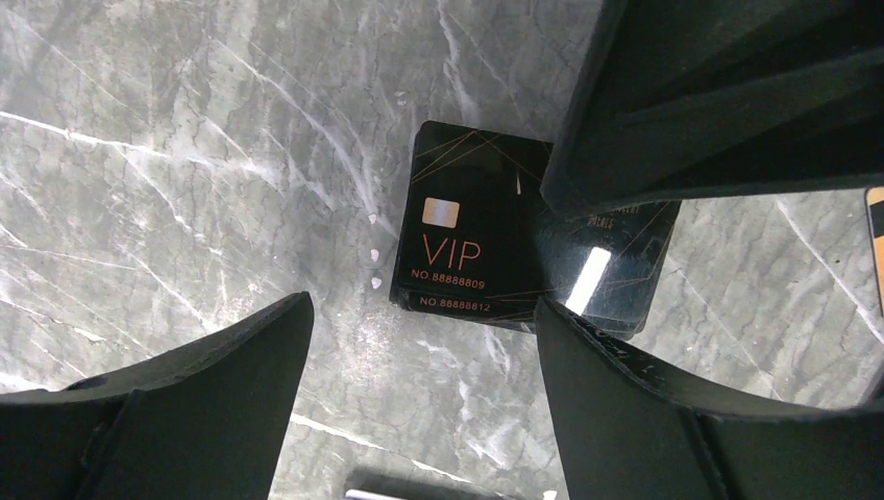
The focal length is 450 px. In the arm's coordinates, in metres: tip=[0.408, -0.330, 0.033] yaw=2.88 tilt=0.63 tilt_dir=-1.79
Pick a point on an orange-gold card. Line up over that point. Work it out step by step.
Orange-gold card: at (879, 257)
Spot straight below the gripper: (424, 295)
Gap right in the image: about 0.159 m
Gap up in the image: about 0.014 m
Image right, in the arm's axes = (cos(yaw), sin(yaw)) = (cos(2.88), sin(2.88)) = (-0.966, 0.259)
Image up, in the arm's axes = (-sin(yaw), cos(yaw)) = (-0.259, -0.966)
Move = gap right * image right + gap up * image up = 0.159 * (-0.966, 0.259) + 0.014 * (-0.259, -0.966) = (-0.157, 0.028) m
Goal = tip + move = (0.408, -0.330) + (-0.157, 0.028) = (0.251, -0.302) m
Distance to move = sqrt((-0.157)^2 + 0.028^2) = 0.159 m
Lined up before moving (within 0.02 m)? 0.159 >= 0.02, so no
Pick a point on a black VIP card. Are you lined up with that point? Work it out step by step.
Black VIP card: at (492, 252)
Spot straight below the gripper: (424, 295)
Gap right in the image: about 0.023 m
Gap up in the image: about 0.016 m
Image right, in the arm's axes = (cos(yaw), sin(yaw)) = (cos(2.88), sin(2.88)) = (-0.966, 0.259)
Image up, in the arm's axes = (-sin(yaw), cos(yaw)) = (-0.259, -0.966)
Move = gap right * image right + gap up * image up = 0.023 * (-0.966, 0.259) + 0.016 * (-0.259, -0.966) = (-0.026, -0.009) m
Goal = tip + move = (0.408, -0.330) + (-0.026, -0.009) = (0.382, -0.339) m
Distance to move = sqrt((-0.026)^2 + (-0.009)^2) = 0.028 m
Lined up (within 0.02 m)? 0.028 >= 0.02, so no
